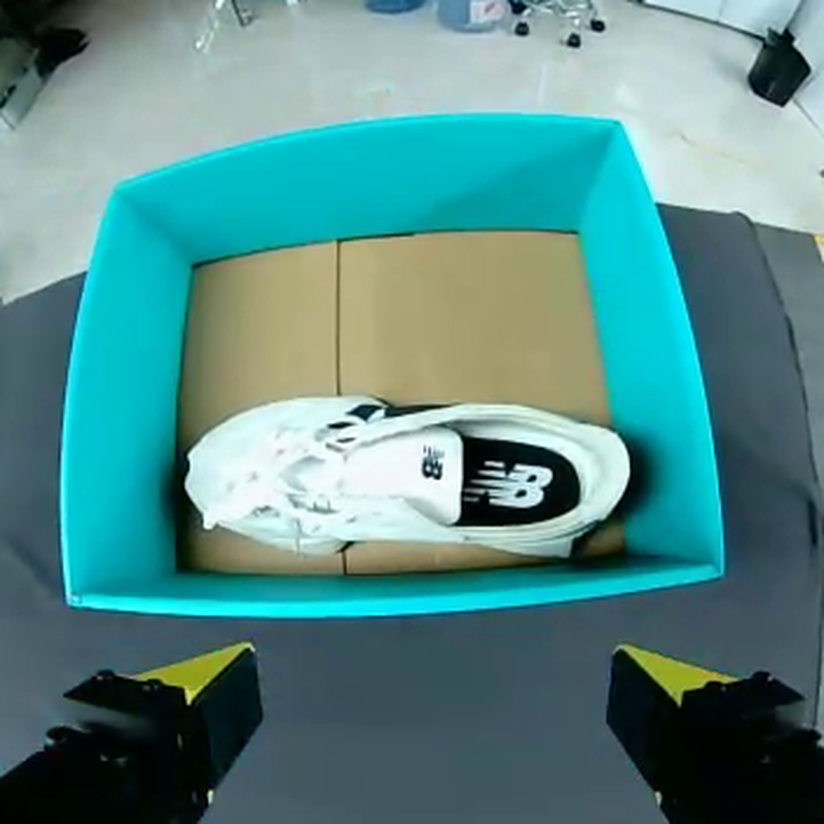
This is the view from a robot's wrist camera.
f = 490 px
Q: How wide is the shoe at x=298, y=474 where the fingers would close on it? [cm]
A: 7.3 centimeters wide.
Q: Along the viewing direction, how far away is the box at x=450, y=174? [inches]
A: It's 12.3 inches away.
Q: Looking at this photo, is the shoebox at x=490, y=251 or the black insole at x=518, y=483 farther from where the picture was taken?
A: The shoebox sits farther back.
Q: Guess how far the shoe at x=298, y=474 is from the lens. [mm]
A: About 283 millimeters.
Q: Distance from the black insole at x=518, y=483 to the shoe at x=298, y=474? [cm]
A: About 13.7 centimeters apart.
